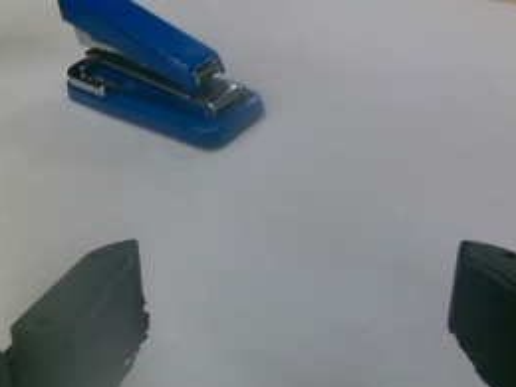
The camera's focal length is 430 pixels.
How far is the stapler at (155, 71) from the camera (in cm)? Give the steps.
Real size ≈ 5.5 cm
Edges: (137, 124), (172, 27)
Size in the image = √((172 − 137)² + (124 − 27)²) = 103 px
Depth = focal length × real size ÷ size in the image = 430 × 5.5 ÷ 103 = 23.0 cm
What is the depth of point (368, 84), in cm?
25.7
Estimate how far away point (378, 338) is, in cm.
14.6
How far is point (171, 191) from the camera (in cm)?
20.8
